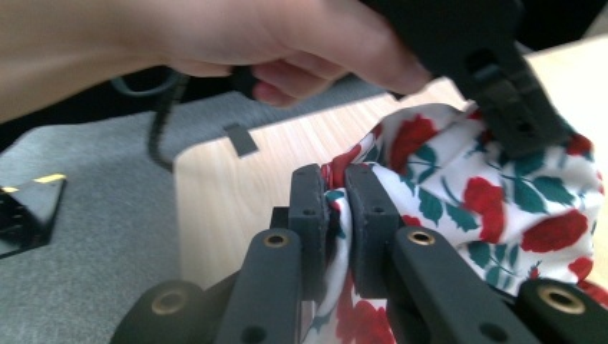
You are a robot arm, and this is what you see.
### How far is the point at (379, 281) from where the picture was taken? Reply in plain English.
It's roughly 8.1 cm from the lens.

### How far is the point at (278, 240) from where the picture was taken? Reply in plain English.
It's roughly 7.1 cm from the lens.

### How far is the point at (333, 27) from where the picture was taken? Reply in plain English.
It's roughly 9.8 cm from the lens.

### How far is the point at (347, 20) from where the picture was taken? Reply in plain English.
It's roughly 9.7 cm from the lens.

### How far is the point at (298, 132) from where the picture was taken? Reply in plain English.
It's roughly 34.1 cm from the lens.

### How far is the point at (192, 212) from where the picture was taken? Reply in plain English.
It's roughly 27.4 cm from the lens.

